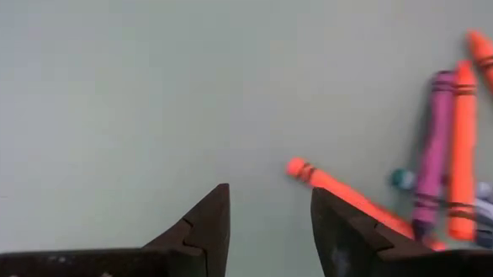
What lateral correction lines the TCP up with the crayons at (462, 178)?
Right 8.5 cm.
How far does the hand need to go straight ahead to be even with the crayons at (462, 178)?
1.1 cm.
